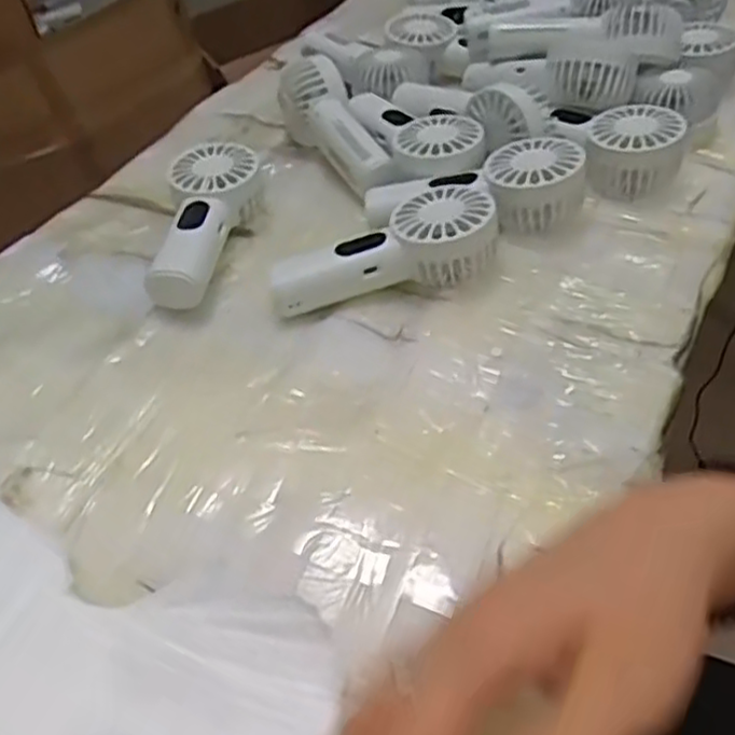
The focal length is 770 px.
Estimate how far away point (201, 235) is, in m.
0.48
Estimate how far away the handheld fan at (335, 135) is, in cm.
55.5
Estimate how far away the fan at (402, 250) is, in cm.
46.1
